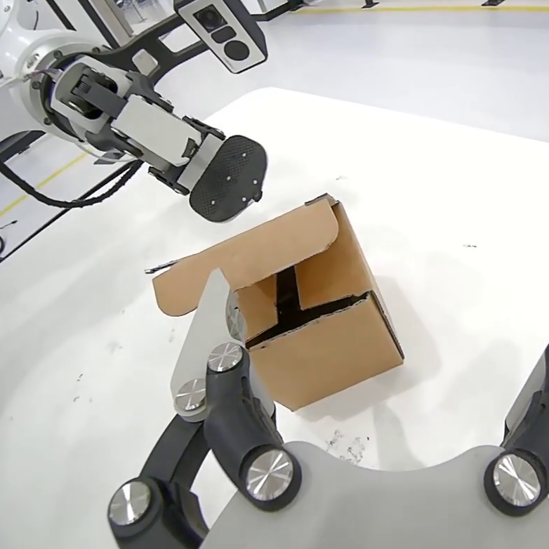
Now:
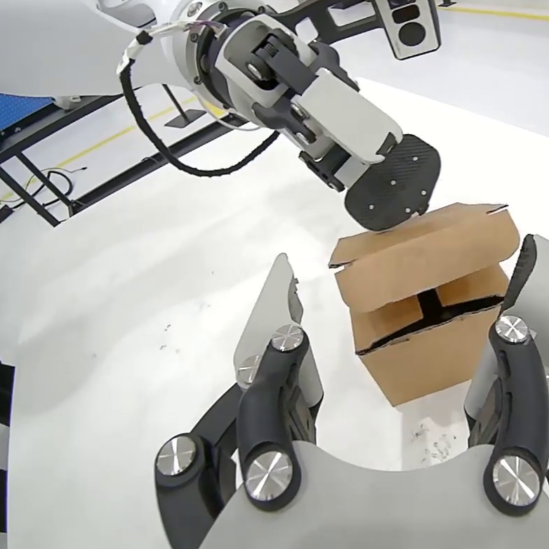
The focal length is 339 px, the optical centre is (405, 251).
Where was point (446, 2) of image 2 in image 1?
[369, 3]
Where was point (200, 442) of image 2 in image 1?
on the gripper
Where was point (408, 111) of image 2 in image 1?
[315, 112]
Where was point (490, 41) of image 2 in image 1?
[416, 37]
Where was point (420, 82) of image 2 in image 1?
[352, 85]
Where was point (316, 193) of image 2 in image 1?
hidden
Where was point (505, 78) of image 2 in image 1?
[435, 71]
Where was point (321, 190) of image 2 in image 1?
hidden
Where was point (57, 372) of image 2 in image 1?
out of view
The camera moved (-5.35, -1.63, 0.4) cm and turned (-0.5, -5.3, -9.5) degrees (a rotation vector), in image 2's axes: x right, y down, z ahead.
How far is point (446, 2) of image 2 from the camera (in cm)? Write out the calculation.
Same point in image 1: (369, 3)
Lens distortion: too large to triangulate
Depth by eye: about 326.4 cm
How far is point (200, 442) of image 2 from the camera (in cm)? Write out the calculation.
Same point in image 1: it moves with the camera, so can't triangulate
Depth by eye: about 7.4 cm
